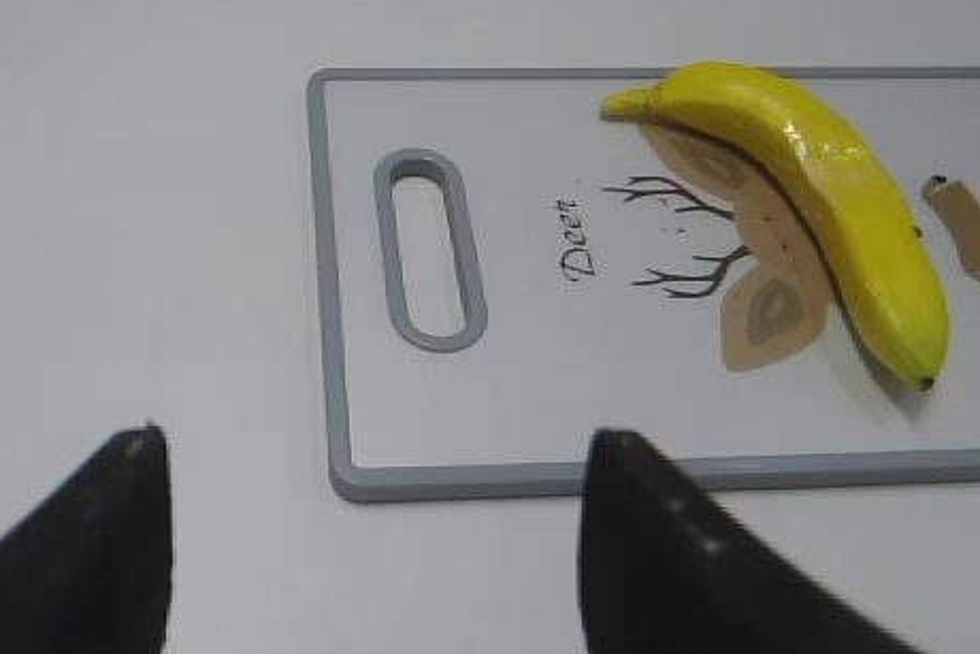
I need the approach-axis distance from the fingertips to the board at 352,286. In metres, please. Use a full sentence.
Along where the gripper points, the separation between its tips and the board at 352,286 is 0.294 metres.
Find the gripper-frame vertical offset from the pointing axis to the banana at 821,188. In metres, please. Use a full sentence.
The TCP, moving up or down in the end effector's frame to center on the banana at 821,188, needs to go 0.066 metres down.
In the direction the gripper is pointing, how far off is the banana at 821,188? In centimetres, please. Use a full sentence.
The approach-axis offset between the TCP and the banana at 821,188 is 32.2 centimetres.
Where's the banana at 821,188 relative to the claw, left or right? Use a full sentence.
From the hand's current position, the banana at 821,188 is to the right.
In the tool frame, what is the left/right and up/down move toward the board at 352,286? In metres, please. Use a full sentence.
In the gripper's own frame, pointing the fingers straight at the board at 352,286 calls for a shift of 0.005 metres left and 0.100 metres down.
